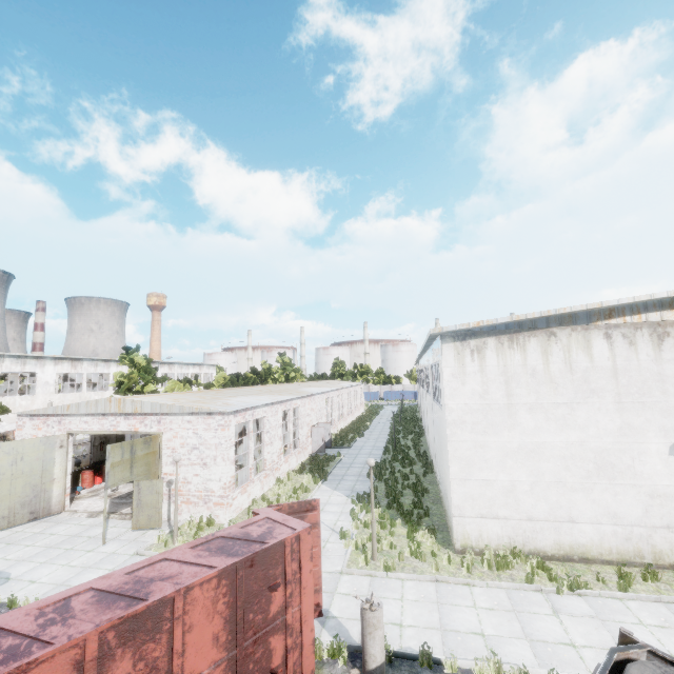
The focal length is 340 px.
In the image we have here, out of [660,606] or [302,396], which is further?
[302,396]

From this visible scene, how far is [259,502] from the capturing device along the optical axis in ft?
58.1

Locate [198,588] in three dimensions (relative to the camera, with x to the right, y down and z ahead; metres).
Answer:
(-2.35, 4.26, 5.72)

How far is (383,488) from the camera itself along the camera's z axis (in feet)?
63.6

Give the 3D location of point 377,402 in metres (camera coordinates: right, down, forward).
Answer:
(9.13, 14.82, 75.88)

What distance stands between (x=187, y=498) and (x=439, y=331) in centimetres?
1369

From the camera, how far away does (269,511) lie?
8.51 metres

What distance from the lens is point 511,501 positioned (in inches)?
469

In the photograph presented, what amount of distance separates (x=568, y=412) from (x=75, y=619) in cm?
1384

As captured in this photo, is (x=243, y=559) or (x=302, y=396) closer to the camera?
(x=243, y=559)

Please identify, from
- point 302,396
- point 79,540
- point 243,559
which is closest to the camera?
point 243,559

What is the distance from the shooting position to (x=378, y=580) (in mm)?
10688

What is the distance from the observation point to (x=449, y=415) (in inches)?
498

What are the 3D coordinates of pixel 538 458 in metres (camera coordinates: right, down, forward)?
(7.10, 4.28, 11.87)

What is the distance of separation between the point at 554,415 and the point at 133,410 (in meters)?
18.4

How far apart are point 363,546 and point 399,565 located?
1411 millimetres

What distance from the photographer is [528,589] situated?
32.8 ft

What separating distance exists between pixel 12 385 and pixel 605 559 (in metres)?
72.4

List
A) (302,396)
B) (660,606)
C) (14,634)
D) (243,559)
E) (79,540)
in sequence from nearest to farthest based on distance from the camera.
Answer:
(14,634) → (243,559) → (660,606) → (79,540) → (302,396)

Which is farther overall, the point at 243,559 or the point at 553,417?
the point at 553,417

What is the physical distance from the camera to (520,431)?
12.1 metres

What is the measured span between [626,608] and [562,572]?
172cm

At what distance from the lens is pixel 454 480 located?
487 inches
